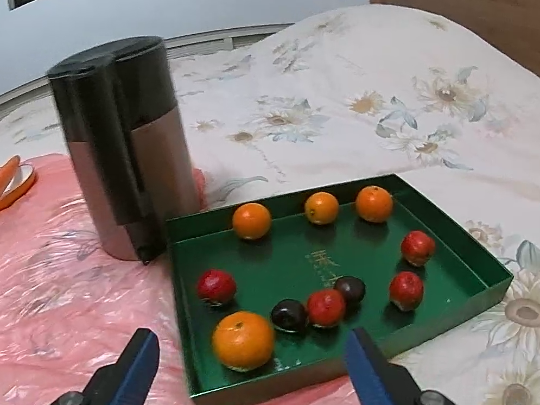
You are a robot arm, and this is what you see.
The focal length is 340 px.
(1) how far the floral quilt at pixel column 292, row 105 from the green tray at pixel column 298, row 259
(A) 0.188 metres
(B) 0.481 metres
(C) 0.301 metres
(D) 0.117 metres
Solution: B
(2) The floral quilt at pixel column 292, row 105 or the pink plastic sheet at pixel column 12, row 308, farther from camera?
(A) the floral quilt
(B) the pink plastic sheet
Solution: A
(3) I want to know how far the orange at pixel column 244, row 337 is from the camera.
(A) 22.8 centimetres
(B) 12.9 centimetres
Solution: A
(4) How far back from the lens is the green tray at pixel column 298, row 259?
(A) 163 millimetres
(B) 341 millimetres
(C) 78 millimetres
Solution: B
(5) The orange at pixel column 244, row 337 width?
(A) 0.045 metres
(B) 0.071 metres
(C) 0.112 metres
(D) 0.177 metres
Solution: A
